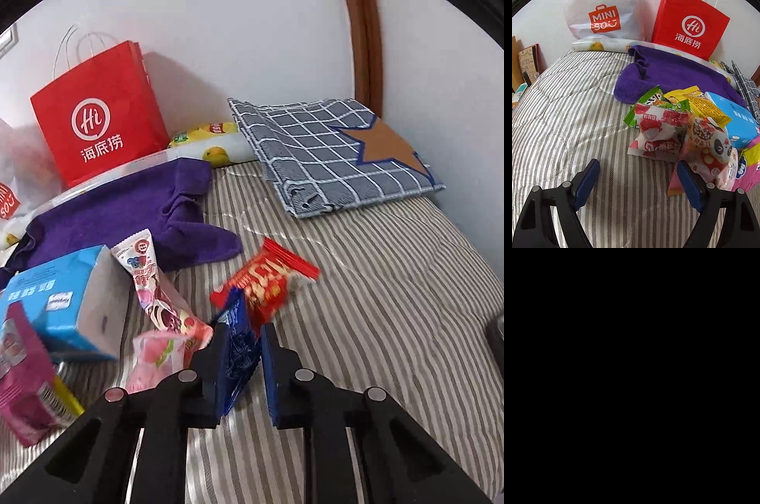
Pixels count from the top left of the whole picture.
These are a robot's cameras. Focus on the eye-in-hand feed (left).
Which sits further from the lens, pixel 331,167 or the red packet seen at 267,282?
Pixel 331,167
Depth to the blue packet seen at 238,348, please. [cm]
12.7 cm
What depth does the camera see pixel 183,126 at? [cm]
46.1 cm
Give the 3D distance separating the red packet seen at 267,282 and the blue packet seen at 238,348. [cm]
5.4 cm
Of the two, pixel 155,285 and pixel 292,416, which one is farther back?
Pixel 155,285
distance camera pixel 62,407
[cm]
9.8 cm
